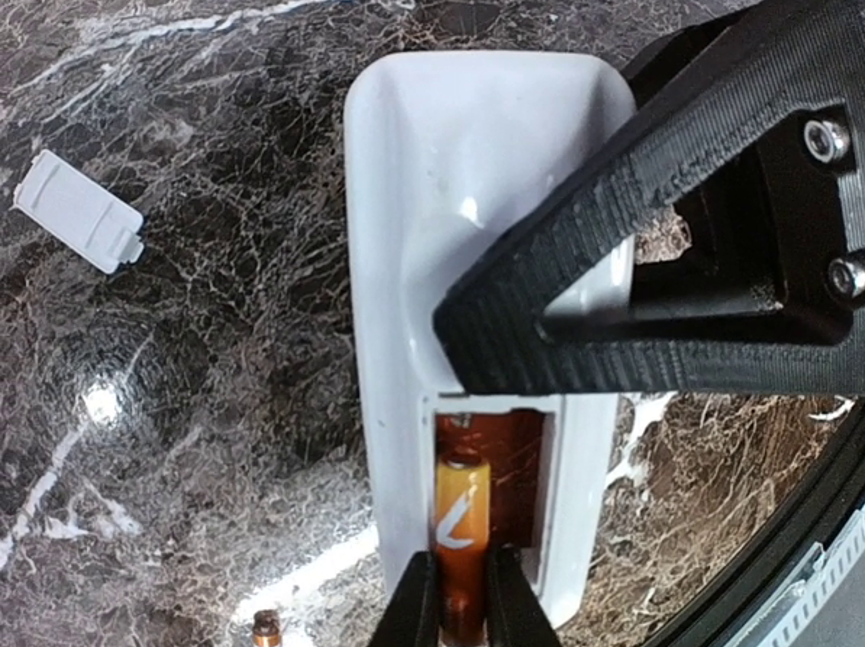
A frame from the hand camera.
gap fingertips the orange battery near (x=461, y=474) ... 26mm
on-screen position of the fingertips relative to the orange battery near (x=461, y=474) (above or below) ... below
